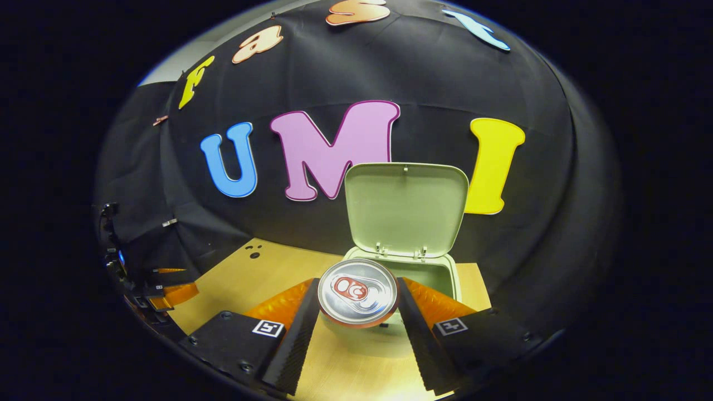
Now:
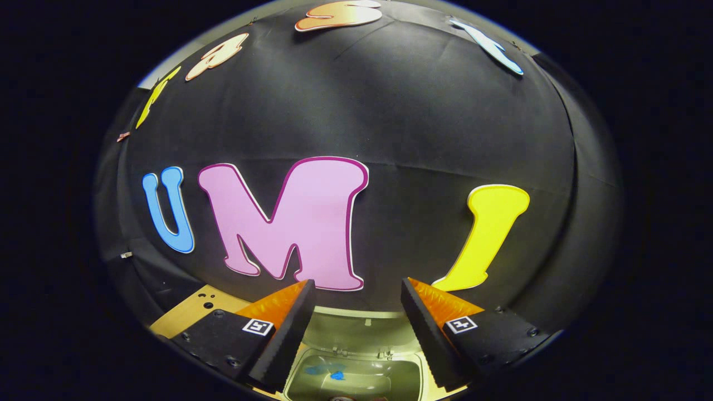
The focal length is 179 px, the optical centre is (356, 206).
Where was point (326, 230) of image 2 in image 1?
[373, 148]
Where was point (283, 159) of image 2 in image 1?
[341, 103]
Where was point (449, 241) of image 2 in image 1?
[462, 159]
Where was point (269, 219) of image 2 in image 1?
[331, 144]
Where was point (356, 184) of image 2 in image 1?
[392, 115]
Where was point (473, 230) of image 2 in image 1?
[480, 150]
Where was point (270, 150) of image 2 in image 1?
[332, 99]
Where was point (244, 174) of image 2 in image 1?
[312, 116]
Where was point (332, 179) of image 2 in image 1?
[376, 113]
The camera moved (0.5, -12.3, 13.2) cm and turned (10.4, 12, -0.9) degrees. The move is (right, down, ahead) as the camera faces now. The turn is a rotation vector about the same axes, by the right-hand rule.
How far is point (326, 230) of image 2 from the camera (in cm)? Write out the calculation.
Match in image 1: (373, 148)
Lens distortion: too large to triangulate
Depth: about 28.7 cm
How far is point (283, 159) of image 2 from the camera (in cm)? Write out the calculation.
Match in image 1: (341, 103)
Lens distortion: too large to triangulate
Depth: about 25.0 cm
